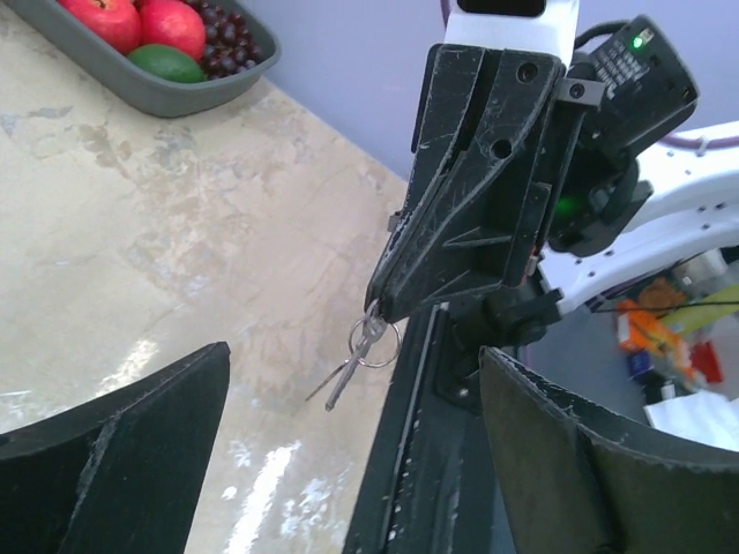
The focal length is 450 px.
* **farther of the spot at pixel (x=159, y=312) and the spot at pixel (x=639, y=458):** The spot at pixel (x=159, y=312)
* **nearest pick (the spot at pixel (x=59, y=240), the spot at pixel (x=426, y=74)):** The spot at pixel (x=426, y=74)
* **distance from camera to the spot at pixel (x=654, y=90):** 231 mm
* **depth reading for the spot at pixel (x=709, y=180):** 331 mm
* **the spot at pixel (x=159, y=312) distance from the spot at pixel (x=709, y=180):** 459 mm
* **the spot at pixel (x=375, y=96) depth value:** 703 mm
